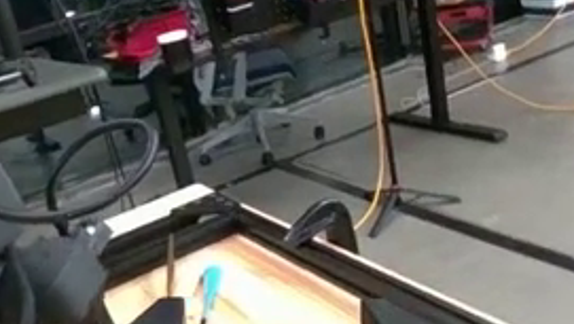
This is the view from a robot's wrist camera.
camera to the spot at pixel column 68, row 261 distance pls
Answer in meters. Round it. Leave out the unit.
0.42
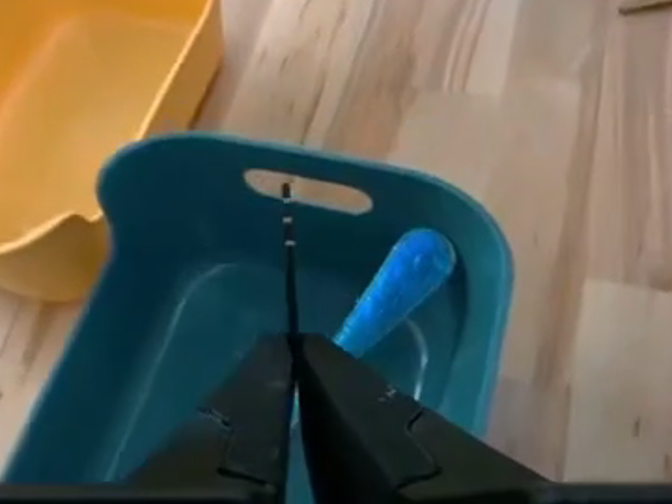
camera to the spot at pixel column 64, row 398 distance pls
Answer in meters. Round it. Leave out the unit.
0.21
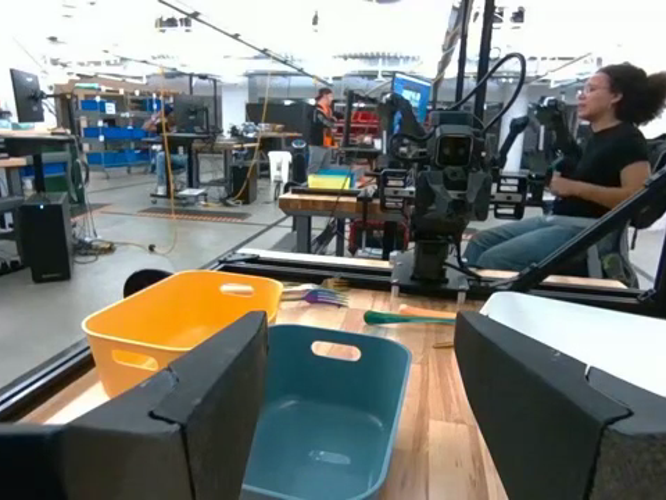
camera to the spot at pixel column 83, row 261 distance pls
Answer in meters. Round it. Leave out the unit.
3.64
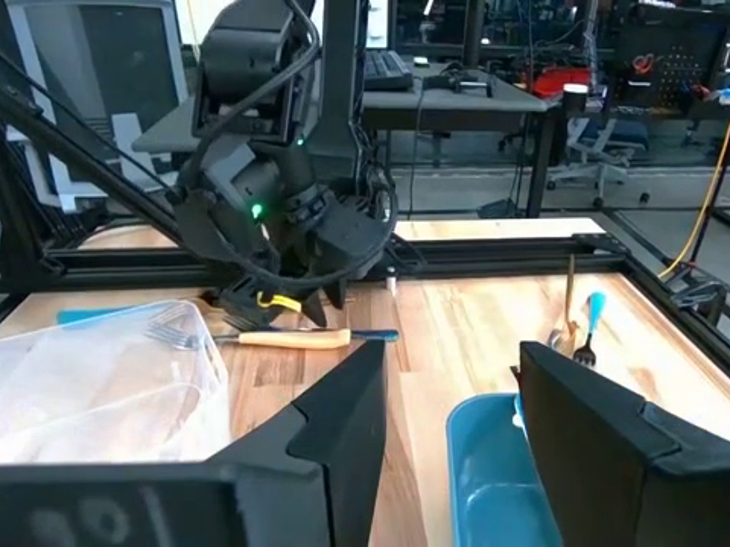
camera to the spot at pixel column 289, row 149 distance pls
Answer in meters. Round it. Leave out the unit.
0.37
